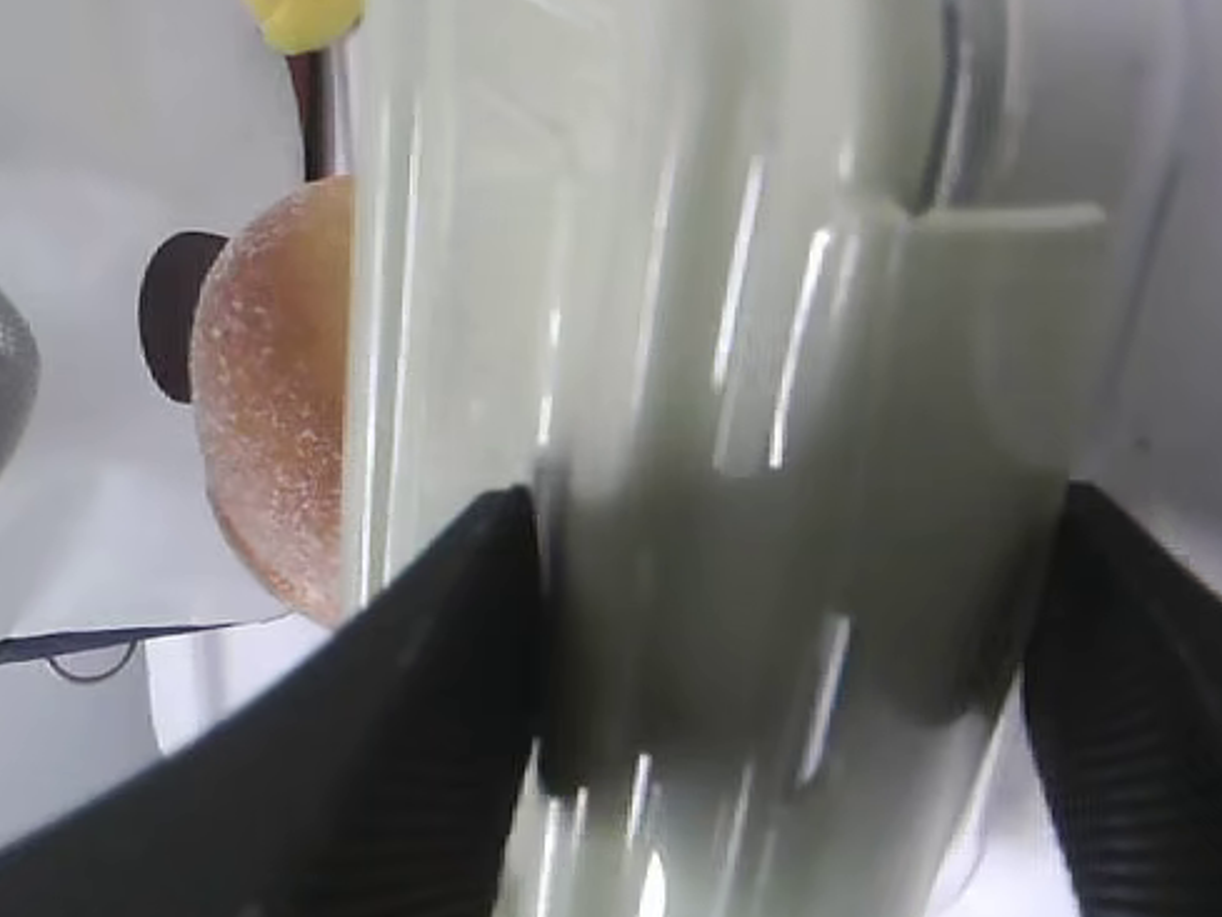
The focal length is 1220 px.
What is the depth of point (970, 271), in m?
0.088
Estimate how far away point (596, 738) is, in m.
0.106
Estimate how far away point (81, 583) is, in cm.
35.3
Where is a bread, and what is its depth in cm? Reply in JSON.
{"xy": [276, 293], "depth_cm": 23.9}
